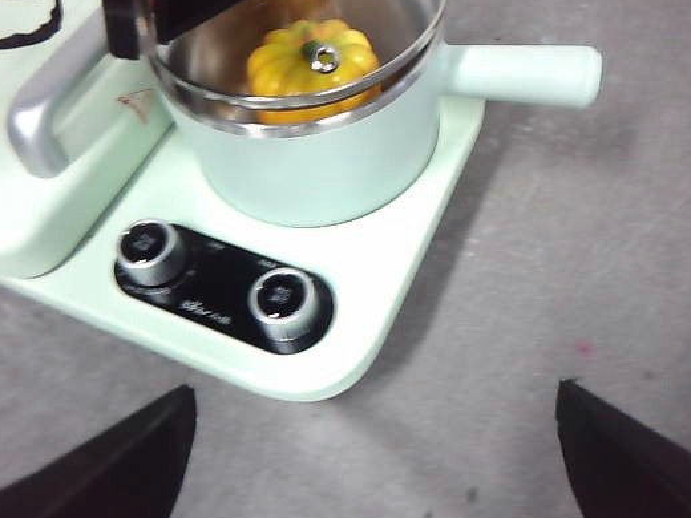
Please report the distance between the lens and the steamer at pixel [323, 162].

30.3 centimeters.

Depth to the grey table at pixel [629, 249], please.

38.4 centimeters.

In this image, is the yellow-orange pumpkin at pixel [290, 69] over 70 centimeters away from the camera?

No.

